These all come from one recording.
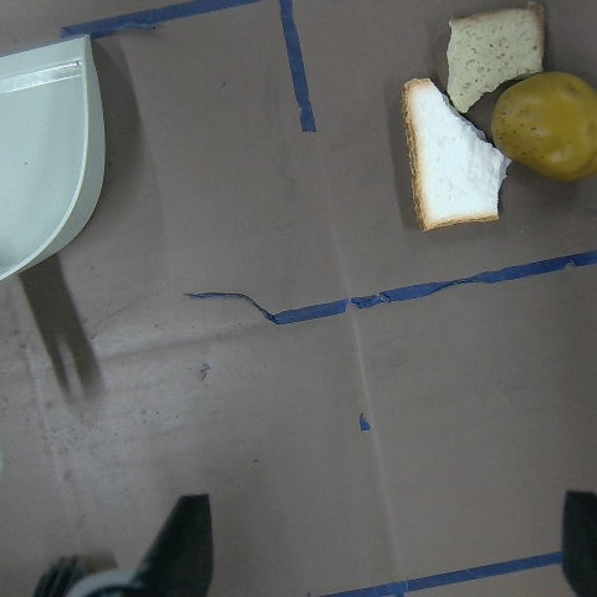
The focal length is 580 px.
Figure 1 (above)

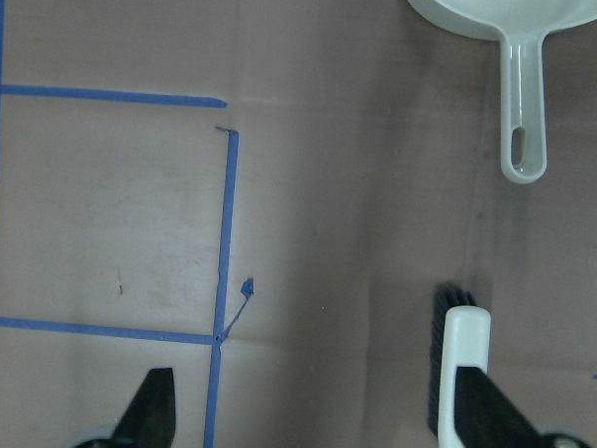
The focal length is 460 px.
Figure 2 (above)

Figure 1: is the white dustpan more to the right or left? left
